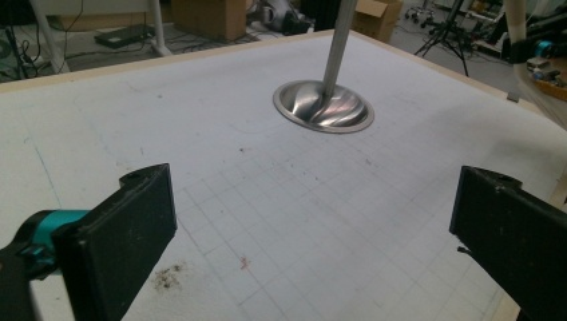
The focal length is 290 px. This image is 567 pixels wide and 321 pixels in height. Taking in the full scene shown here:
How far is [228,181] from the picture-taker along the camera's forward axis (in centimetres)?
28.8

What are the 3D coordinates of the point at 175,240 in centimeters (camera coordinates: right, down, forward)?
(-8.6, 6.4, 23.1)

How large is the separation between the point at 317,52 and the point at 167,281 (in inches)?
20.25

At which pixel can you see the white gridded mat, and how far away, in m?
(268, 201), 0.274 m

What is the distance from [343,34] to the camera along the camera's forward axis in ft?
1.179

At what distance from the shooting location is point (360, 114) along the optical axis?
415mm

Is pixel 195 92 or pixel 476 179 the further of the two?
pixel 195 92

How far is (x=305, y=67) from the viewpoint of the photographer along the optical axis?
52.8 cm

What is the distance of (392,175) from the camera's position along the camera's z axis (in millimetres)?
325

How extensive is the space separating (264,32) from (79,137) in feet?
7.416

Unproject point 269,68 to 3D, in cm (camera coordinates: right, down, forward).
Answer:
(-2.5, -15.8, 50.1)

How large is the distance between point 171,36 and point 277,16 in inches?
33.00

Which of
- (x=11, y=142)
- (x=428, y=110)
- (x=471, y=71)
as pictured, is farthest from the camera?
(x=471, y=71)

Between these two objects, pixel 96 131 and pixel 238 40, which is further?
pixel 238 40

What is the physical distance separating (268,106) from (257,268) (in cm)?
24.4

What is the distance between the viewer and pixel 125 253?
65 mm

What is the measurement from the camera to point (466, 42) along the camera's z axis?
2.954 m

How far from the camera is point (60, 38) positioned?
189.4 cm
